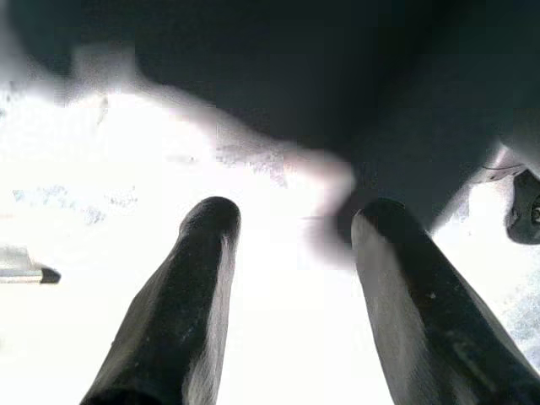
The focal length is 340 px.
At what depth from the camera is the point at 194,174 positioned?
0.601 meters

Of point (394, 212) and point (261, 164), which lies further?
point (261, 164)

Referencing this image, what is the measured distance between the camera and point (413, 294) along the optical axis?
6.4 cm

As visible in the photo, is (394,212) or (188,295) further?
(394,212)

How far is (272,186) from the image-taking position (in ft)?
1.957

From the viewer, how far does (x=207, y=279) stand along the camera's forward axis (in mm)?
63

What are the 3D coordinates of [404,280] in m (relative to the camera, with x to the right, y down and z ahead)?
(0.027, 0.015, 0.067)

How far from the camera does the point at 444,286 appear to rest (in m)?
0.063

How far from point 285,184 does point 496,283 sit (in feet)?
1.414

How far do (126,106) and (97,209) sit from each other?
0.198 metres

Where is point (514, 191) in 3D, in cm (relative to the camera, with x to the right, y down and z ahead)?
(41.5, -2.6, 57.2)

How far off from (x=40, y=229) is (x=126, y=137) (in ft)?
0.836

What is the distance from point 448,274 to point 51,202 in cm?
71.9

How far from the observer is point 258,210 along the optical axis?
60.8 cm

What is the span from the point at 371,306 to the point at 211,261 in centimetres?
4.9

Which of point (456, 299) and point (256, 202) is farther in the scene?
point (256, 202)

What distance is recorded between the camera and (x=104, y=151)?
23.68 inches

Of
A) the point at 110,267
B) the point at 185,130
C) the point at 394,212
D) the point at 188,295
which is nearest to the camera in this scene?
the point at 188,295

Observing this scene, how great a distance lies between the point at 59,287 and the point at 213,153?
16.26 inches

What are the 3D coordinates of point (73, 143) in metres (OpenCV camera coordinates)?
(-0.357, -0.112, 0.603)

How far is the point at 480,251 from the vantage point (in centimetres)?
60.4

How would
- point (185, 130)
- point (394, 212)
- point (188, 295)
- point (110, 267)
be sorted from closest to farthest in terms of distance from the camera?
point (188, 295), point (394, 212), point (185, 130), point (110, 267)

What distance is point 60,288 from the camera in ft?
2.179
